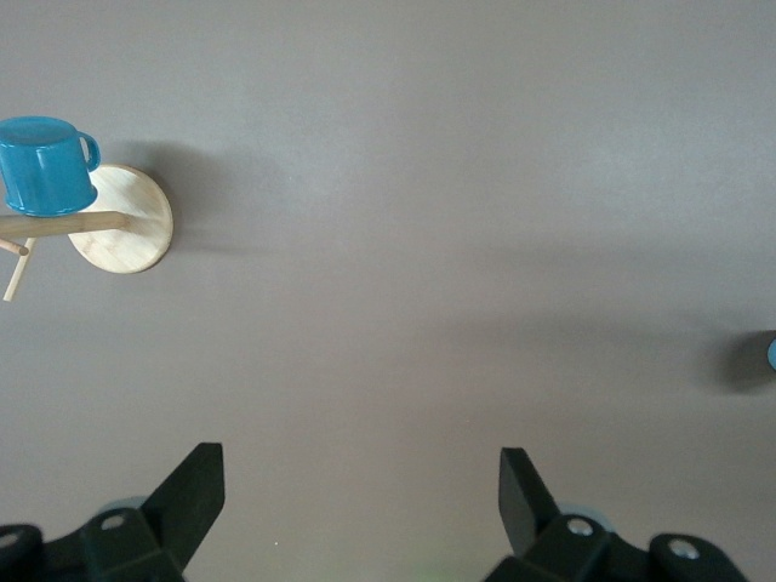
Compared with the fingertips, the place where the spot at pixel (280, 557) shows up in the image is lower.
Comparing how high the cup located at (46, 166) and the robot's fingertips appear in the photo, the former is higher.
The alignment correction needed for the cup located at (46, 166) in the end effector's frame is 29.6 centimetres to the left and 15.5 centimetres up.
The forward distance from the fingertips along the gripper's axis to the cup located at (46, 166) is 26.2 centimetres.
